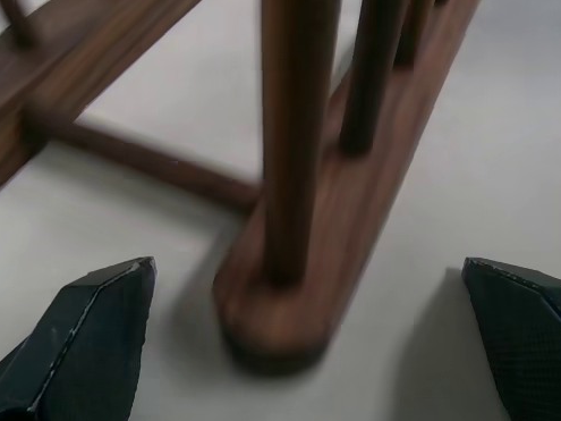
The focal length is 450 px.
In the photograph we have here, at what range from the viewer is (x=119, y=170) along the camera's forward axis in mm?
125

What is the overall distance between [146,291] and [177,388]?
0.070 feet

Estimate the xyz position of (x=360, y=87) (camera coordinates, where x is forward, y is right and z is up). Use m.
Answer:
(0.100, 0.018, 0.027)

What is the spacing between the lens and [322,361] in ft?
0.30

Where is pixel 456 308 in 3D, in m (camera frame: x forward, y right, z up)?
(0.100, 0.040, -0.022)

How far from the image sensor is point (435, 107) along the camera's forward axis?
0.476ft

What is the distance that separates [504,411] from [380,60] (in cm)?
7.4

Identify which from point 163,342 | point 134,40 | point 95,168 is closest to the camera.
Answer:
point 163,342

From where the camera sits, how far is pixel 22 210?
11.7 cm

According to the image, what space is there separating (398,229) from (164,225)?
0.06 m

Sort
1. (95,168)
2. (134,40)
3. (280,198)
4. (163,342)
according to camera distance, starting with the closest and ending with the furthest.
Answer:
(280,198)
(163,342)
(95,168)
(134,40)

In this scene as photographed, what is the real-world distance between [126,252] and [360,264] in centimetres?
5.6

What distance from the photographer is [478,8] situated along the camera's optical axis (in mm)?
181

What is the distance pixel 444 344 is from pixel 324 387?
2.8 cm

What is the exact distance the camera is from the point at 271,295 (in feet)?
0.29

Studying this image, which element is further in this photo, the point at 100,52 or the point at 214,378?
the point at 100,52

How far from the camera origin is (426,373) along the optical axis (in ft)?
0.30

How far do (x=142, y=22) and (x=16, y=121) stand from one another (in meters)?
0.06

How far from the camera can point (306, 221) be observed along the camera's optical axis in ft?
0.25

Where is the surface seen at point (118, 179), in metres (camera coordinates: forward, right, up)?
(0.122, -0.044, 0.008)

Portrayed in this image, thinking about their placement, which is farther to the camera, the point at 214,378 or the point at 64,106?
the point at 64,106

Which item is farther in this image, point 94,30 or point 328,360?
point 94,30

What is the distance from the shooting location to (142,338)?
92 millimetres
